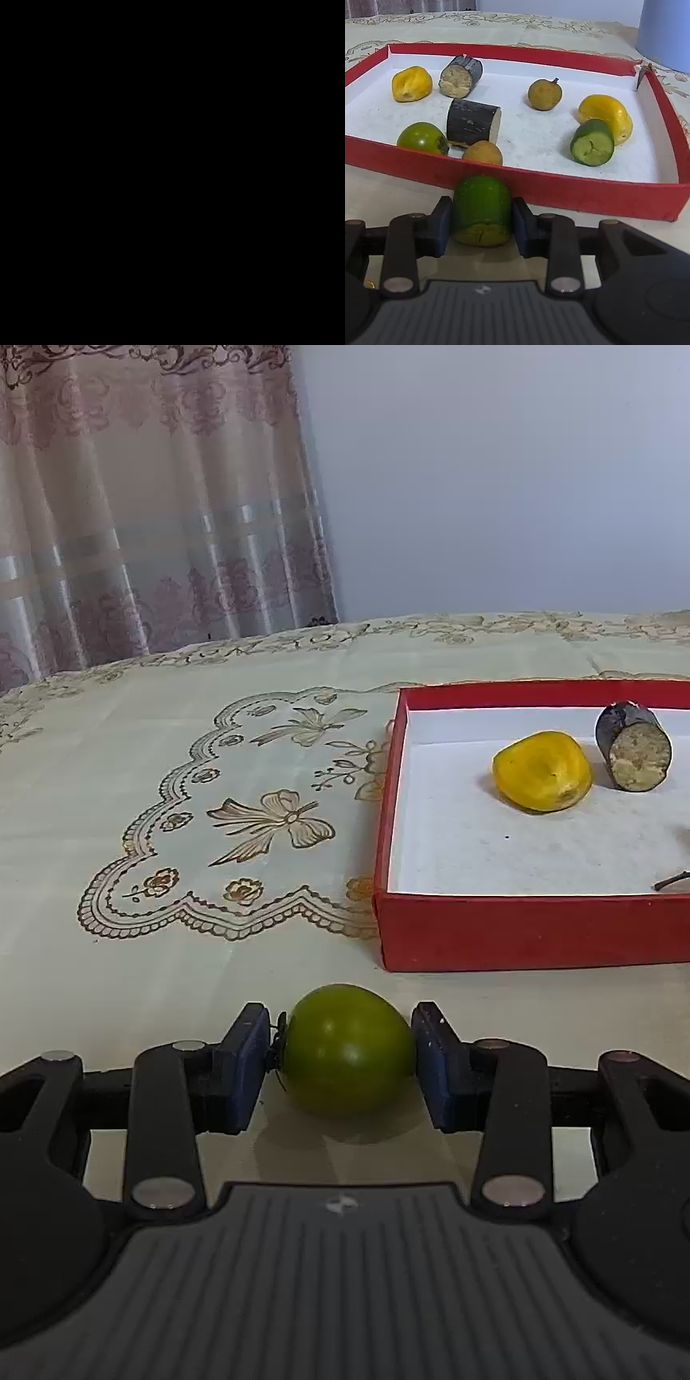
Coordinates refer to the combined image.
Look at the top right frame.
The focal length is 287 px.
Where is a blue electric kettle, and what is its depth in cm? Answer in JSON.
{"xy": [686, 2], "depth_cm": 31.5}
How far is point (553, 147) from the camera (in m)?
0.222
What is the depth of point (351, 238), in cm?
7.5
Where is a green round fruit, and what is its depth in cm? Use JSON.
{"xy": [422, 138], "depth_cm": 18.5}
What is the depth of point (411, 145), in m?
0.183
